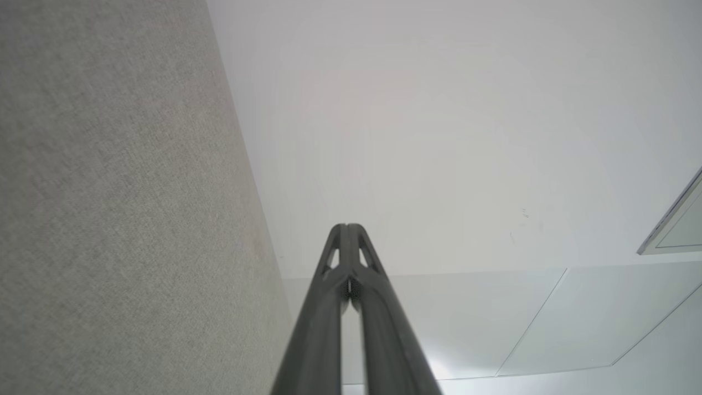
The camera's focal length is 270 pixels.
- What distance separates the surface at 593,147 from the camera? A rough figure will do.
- about 52 cm
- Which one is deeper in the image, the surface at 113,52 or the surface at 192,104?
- the surface at 192,104
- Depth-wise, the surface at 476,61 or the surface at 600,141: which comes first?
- the surface at 476,61
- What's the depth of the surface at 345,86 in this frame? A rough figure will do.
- about 49 cm
